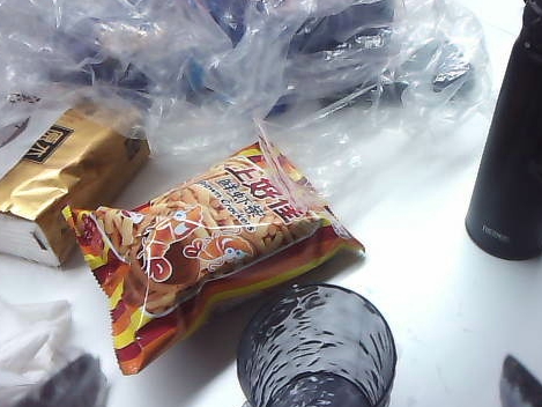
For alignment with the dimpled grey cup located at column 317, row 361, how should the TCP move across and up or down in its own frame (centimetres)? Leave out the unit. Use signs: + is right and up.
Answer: (-0.8, -17.8)
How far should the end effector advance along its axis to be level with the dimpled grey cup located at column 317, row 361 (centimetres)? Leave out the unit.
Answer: 15.6
